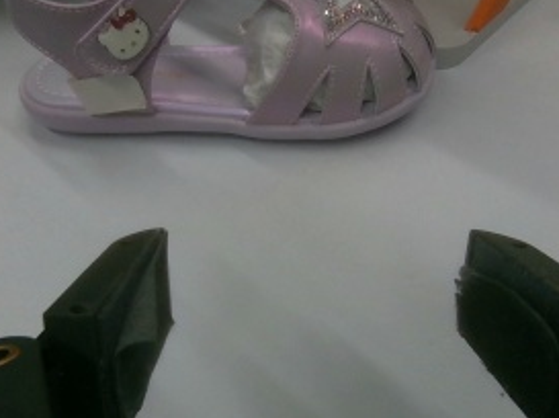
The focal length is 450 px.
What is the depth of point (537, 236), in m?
0.162
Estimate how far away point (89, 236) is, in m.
0.156
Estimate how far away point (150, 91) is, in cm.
16.7
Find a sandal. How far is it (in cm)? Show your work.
Location: (119, 82)
Endpoints: (50, 59), (433, 59)
Apparent size = 433 - 50 = 383 px
Actual size ≈ 14.9 cm
Distance from the camera = focal length × actual size / apparent size = 450 × 14.9 / 383 = 17.5 cm
